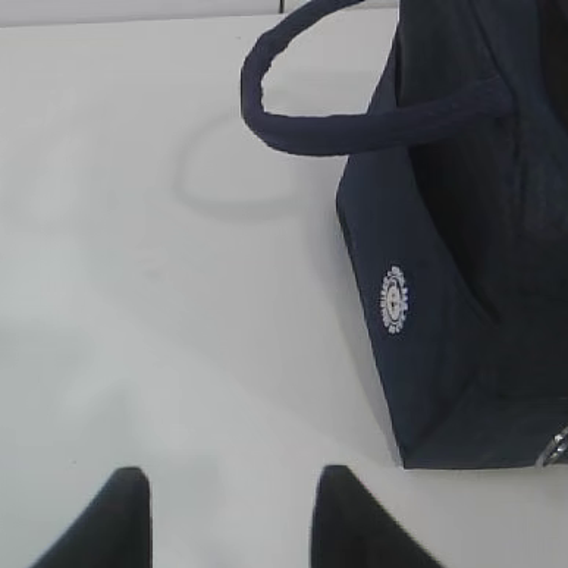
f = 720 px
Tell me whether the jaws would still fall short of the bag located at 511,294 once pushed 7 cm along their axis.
Yes
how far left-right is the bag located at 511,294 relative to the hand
Right by 4.3 in
